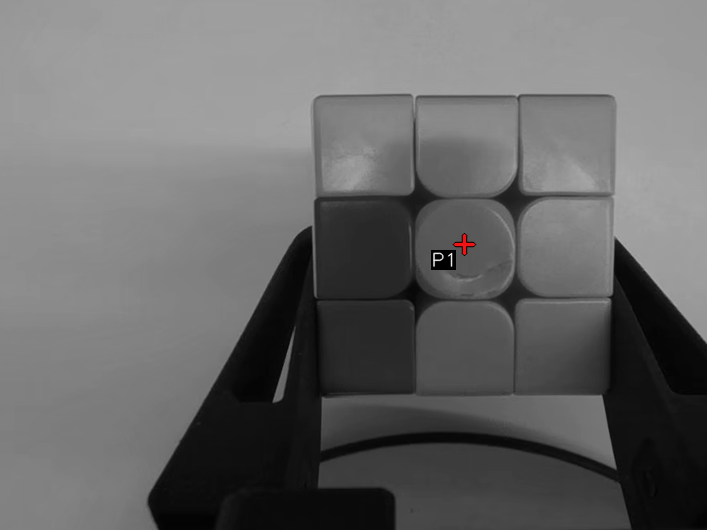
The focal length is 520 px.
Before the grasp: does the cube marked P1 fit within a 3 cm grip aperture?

yes

